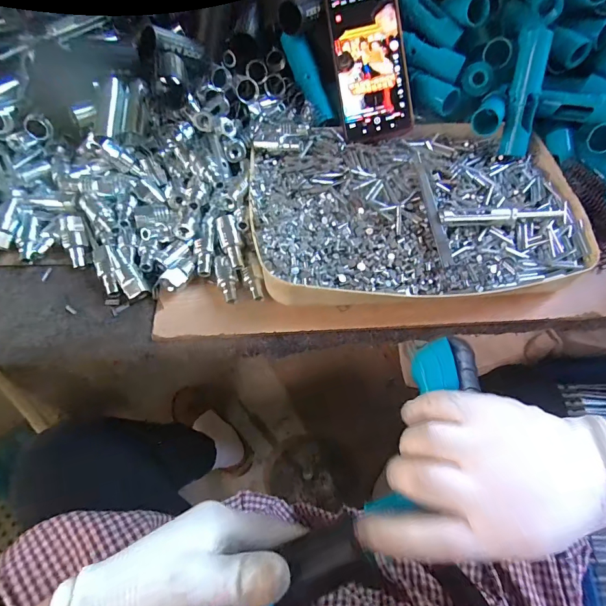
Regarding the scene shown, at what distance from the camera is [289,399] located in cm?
93.8

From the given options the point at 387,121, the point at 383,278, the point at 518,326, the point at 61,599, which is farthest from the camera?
the point at 387,121

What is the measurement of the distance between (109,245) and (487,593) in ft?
1.65

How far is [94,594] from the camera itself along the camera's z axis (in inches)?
8.61

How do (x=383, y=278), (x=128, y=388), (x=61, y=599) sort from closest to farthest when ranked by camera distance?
(x=61, y=599) → (x=383, y=278) → (x=128, y=388)

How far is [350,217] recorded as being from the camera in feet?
1.22

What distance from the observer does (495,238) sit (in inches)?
14.77

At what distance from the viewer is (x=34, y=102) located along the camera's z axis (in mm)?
435

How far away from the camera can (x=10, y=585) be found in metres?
0.34

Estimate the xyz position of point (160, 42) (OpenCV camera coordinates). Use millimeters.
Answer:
(-146, -269, 411)

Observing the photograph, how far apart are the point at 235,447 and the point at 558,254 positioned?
0.69 metres

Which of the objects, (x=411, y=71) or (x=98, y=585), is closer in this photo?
(x=98, y=585)

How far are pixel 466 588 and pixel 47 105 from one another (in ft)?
2.11

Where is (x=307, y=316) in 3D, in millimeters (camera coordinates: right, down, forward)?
(5, 13, 367)

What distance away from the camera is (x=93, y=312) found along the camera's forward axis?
37.8 cm

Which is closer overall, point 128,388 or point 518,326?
point 518,326

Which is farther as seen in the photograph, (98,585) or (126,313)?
(126,313)

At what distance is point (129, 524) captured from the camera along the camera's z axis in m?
0.37

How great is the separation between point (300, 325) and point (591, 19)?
1.564 ft

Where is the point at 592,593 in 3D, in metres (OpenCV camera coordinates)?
(0.340, 0.342, 0.432)

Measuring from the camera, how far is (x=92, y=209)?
39.8cm

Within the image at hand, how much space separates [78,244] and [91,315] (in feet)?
0.27

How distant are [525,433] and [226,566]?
189 mm
